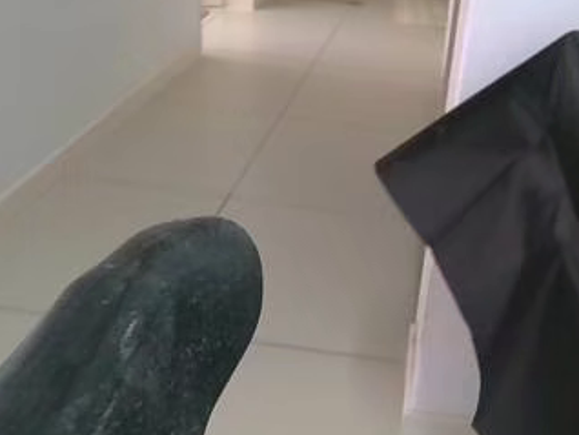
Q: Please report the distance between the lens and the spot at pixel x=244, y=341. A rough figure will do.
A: about 97 mm
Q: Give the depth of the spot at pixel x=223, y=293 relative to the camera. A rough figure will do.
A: about 87 mm
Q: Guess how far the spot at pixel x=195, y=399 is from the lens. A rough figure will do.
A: about 81 mm
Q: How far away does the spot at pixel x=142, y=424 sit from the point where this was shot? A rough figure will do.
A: about 70 mm
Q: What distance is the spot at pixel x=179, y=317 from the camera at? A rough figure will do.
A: about 79 mm
